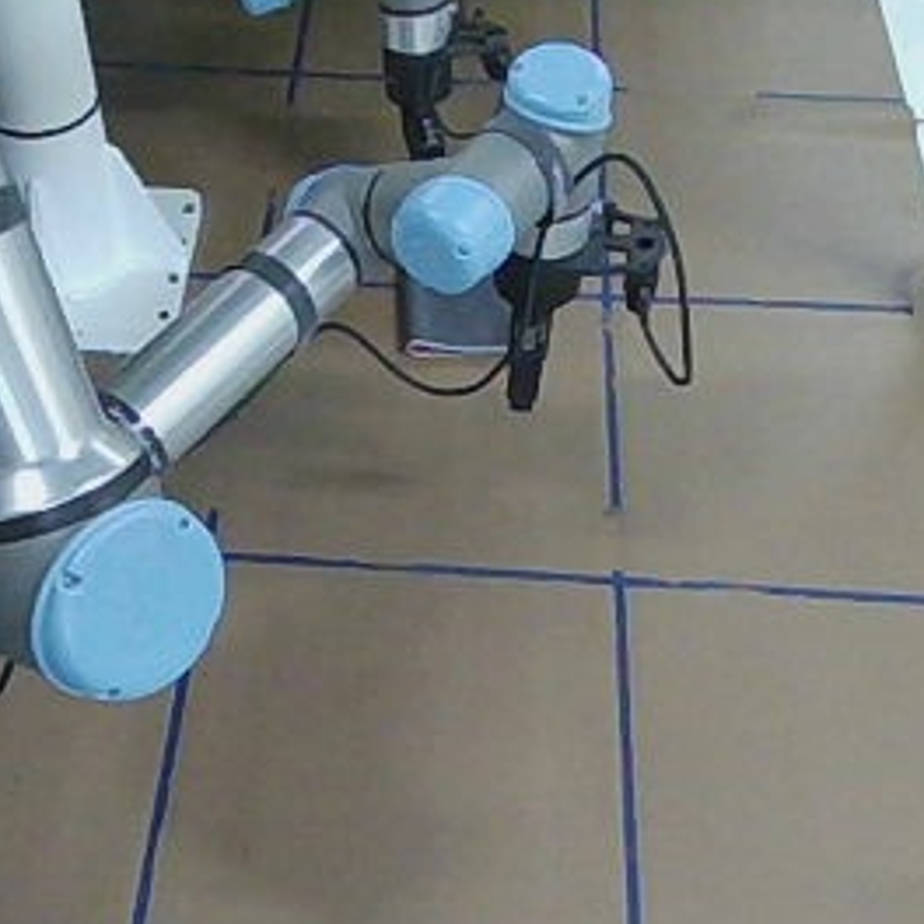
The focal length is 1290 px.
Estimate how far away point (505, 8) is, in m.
1.80
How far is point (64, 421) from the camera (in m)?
0.69
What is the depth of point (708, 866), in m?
1.07
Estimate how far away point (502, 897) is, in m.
1.06
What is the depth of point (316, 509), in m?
1.29
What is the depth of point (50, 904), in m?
1.05
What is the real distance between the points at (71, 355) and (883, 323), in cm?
106.6
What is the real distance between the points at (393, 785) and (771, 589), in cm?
41.9
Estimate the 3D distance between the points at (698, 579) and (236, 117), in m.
0.88
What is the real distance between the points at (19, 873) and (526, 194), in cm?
66.6
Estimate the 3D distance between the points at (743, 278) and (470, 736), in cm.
69.9
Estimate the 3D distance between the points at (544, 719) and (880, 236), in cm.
79.7
